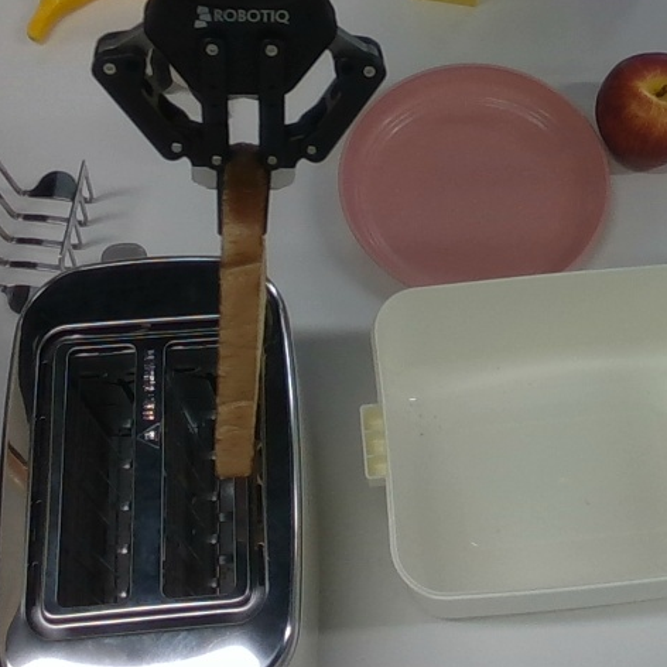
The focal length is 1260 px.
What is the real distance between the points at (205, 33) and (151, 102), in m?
0.041
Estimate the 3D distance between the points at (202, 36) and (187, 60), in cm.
1.4
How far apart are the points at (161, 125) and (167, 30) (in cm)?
4.5
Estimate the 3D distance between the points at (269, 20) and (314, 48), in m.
0.024
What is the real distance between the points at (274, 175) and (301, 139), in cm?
2.4
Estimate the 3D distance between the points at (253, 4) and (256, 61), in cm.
4.5
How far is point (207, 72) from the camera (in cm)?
54.8
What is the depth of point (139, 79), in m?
0.557
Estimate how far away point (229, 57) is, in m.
0.552
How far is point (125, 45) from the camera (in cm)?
55.0
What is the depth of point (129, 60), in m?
0.554
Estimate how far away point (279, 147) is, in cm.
58.0
